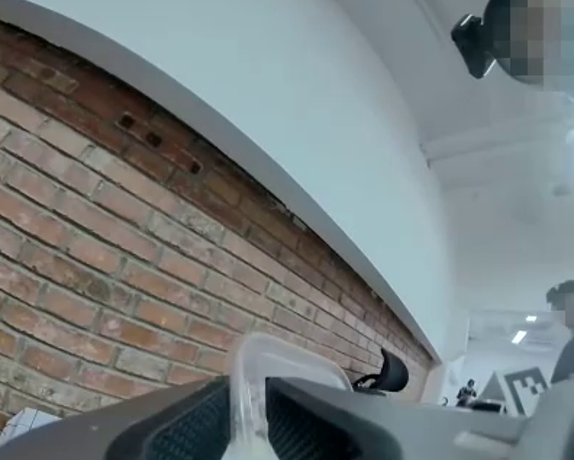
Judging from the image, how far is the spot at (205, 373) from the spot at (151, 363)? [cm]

13.9 cm

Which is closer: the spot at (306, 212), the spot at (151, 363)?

the spot at (151, 363)

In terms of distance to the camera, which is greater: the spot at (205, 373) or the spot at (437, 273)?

the spot at (437, 273)

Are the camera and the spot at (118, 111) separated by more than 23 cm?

yes

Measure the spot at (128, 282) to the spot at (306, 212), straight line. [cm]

49.1 cm

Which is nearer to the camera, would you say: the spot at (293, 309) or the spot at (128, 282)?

the spot at (128, 282)

